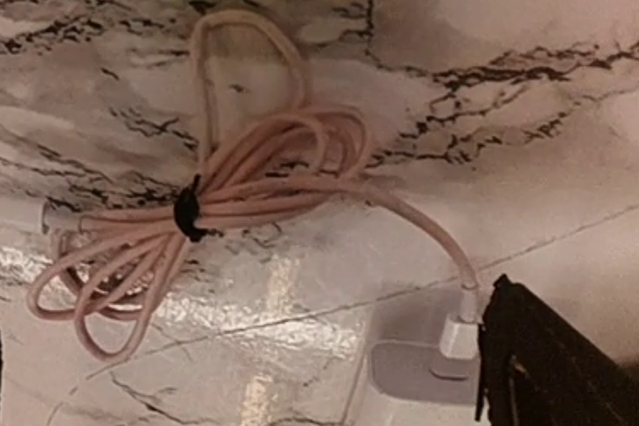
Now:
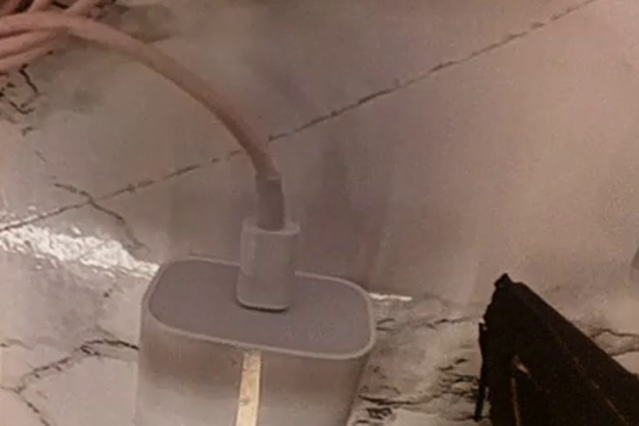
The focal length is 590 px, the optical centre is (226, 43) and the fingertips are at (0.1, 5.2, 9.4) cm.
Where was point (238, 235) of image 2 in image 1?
[440, 327]
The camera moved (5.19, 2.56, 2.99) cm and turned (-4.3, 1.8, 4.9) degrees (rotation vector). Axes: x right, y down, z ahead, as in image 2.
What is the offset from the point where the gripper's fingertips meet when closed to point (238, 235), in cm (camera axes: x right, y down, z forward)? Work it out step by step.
Same point in image 1: (440, 327)
Lens distortion: too large to triangulate
Depth by eye ≈ 11.4 cm
Right of the camera = (x - centre x) · depth / focal length = (238 - 226) · 11.4 / 590 = 0.2 cm
Down from the camera = (y - centre y) · depth / focal length = (235 - 43) · 11.4 / 590 = 3.7 cm
Offset = (right, down, depth) - fingertips = (0.2, 3.7, 11.4) - (0.1, 5.2, 9.4) = (0.1, -1.5, 2.0) cm
Would closing now pinch that exact spot? no
